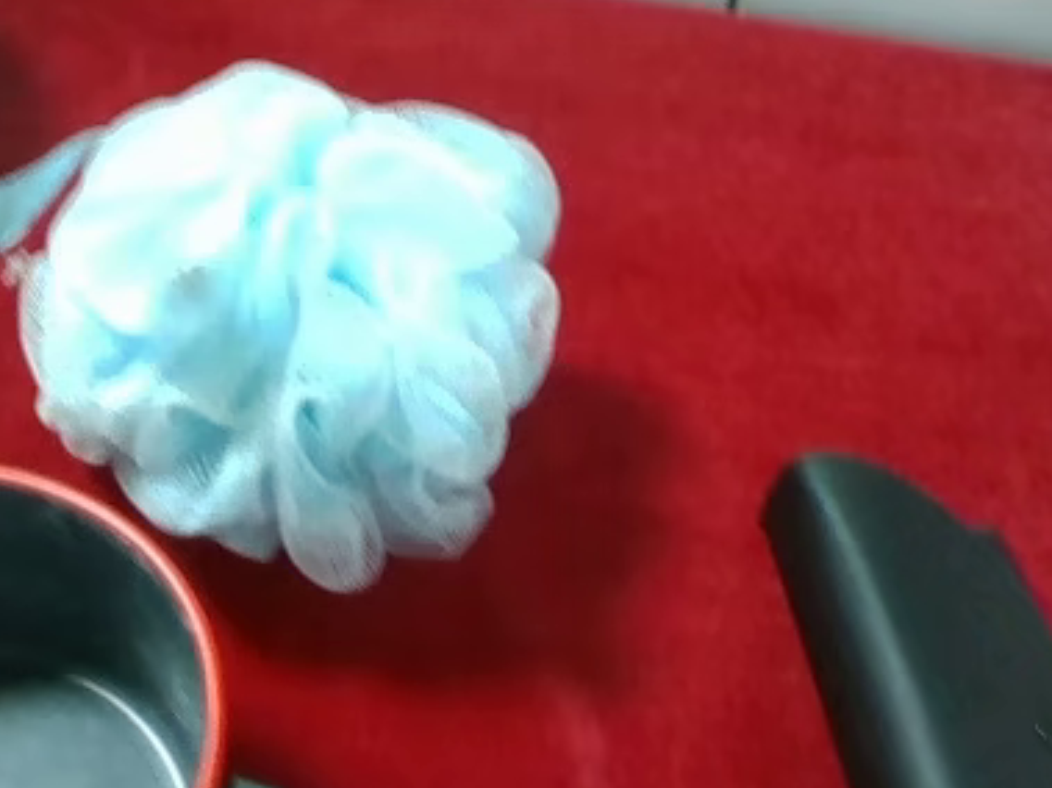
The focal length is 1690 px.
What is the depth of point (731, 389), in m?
0.528
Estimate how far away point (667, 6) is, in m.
0.658
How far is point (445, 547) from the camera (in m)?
0.441
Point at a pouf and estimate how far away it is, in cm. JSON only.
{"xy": [301, 314], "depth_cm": 40.6}
